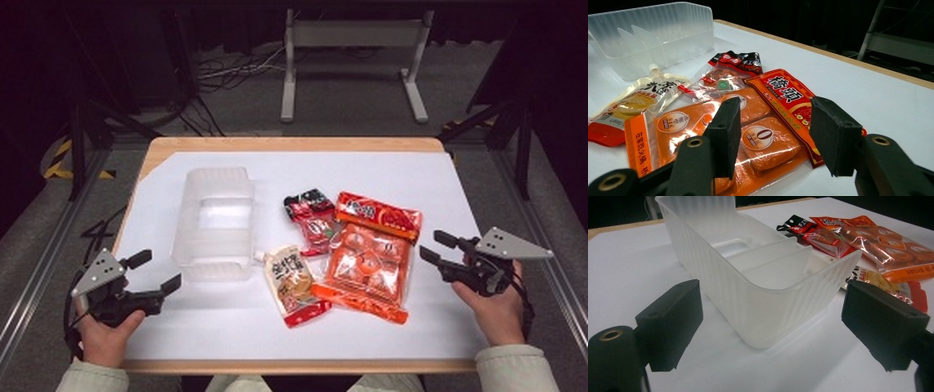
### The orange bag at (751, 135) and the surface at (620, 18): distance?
40.6cm

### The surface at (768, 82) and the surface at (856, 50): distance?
209.4cm

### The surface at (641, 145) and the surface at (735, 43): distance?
35.1cm

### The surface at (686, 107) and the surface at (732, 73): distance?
11.2cm

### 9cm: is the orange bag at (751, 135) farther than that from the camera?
yep

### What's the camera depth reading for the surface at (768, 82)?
30.7cm

